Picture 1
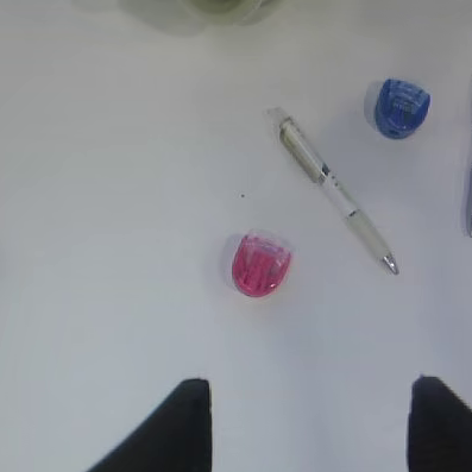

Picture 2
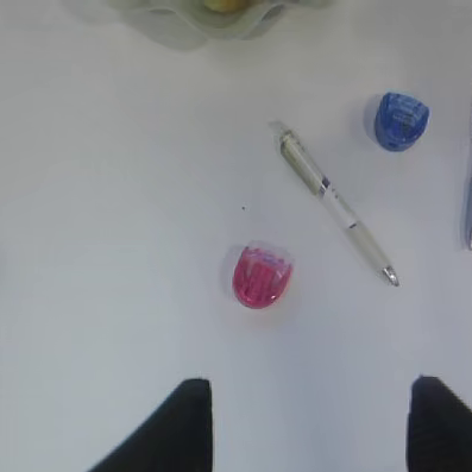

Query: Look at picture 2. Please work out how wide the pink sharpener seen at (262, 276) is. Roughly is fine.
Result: around 4 centimetres
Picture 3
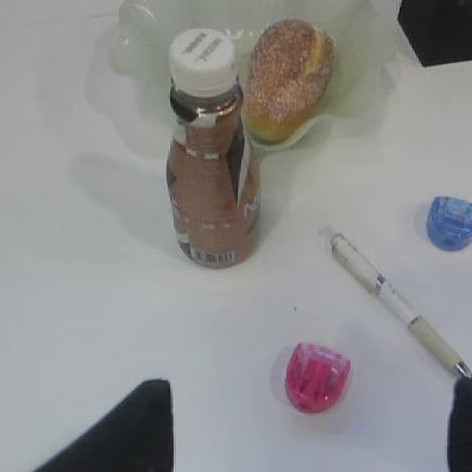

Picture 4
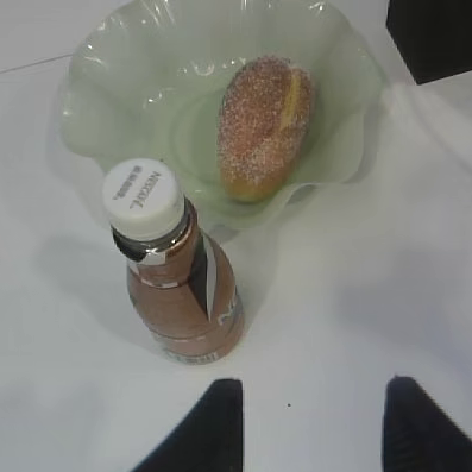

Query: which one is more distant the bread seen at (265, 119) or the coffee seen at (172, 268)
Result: the bread
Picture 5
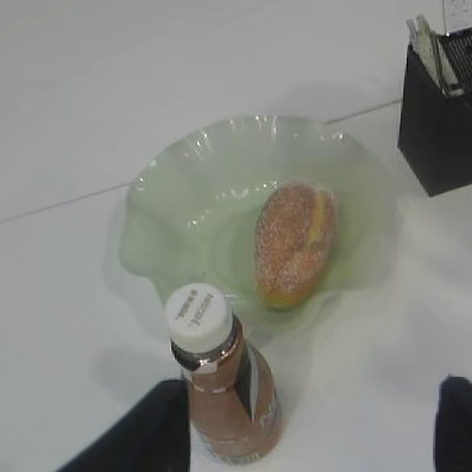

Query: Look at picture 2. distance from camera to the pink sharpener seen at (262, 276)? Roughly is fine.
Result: around 40 centimetres
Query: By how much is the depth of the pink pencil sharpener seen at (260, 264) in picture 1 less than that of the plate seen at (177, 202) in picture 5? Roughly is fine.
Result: 10 centimetres
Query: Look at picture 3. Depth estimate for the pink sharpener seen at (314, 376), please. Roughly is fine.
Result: around 35 centimetres
